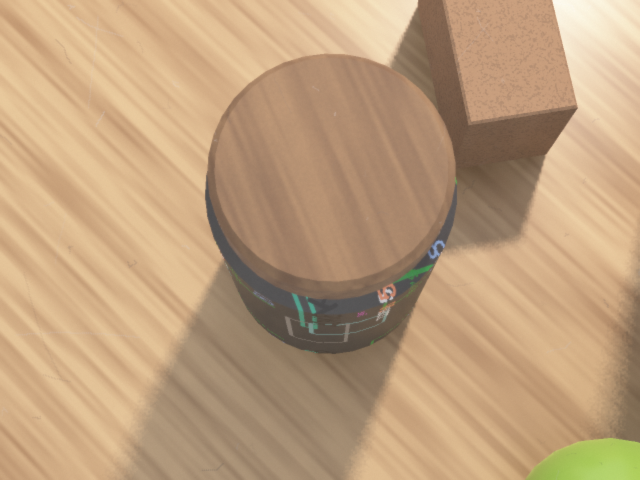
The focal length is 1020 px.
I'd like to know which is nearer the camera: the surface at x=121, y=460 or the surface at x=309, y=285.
The surface at x=309, y=285.

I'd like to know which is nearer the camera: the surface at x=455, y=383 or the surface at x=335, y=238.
The surface at x=335, y=238.

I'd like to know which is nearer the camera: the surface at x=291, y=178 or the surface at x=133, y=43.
The surface at x=291, y=178.

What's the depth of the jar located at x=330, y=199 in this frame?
About 242 mm.

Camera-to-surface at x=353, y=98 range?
About 248 mm.

